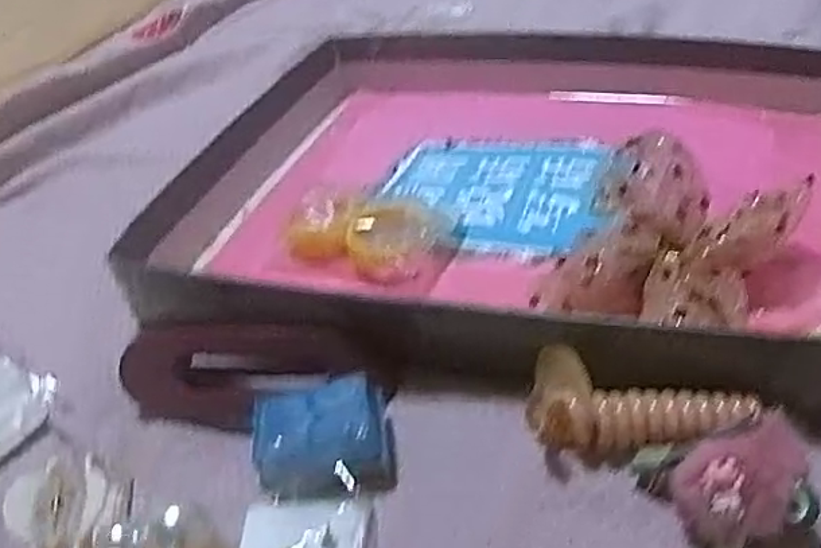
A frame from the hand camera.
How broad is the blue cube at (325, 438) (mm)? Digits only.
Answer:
47
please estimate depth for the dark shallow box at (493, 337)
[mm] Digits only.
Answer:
278
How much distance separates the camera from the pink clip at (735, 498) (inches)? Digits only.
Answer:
8.6
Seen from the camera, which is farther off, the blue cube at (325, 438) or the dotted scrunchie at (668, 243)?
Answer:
dotted scrunchie
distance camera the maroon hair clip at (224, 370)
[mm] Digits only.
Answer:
305
